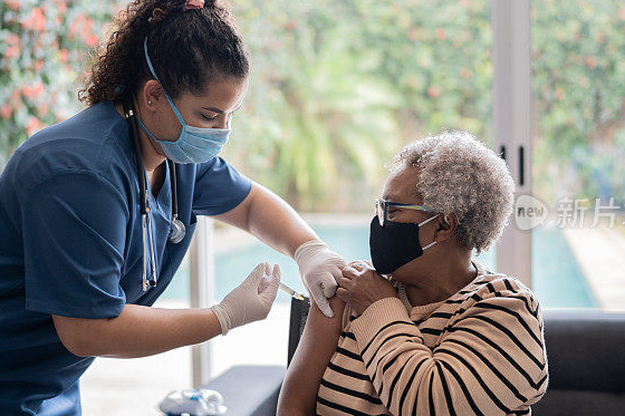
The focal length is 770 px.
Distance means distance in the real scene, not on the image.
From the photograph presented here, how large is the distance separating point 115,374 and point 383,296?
7.58 ft

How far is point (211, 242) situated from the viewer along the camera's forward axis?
2.97 m

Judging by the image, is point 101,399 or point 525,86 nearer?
point 525,86

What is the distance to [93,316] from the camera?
48.7 inches

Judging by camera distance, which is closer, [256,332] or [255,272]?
[255,272]

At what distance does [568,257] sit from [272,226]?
129 centimetres

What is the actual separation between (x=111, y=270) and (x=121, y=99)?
36 cm

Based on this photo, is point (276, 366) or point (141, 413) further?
point (141, 413)

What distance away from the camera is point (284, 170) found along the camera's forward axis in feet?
10.5

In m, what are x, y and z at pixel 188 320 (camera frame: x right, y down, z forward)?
(-0.22, 0.20, 1.34)

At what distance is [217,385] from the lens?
217 centimetres

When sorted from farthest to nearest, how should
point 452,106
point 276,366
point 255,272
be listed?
point 452,106 → point 276,366 → point 255,272

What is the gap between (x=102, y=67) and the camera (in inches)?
57.5

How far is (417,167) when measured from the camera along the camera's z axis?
1455 mm

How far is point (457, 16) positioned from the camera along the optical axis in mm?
2764

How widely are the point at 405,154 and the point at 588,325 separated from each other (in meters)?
0.93

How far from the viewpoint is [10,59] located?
10.4 feet

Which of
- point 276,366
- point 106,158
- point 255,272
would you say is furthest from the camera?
point 276,366

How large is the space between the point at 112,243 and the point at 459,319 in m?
0.63

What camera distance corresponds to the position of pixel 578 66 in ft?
8.40

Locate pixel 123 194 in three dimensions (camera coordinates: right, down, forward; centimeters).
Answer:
(-32, -2, 131)

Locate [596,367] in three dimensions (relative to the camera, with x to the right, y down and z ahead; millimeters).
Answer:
(760, 427, 2045)

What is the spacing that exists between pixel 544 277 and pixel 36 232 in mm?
1892
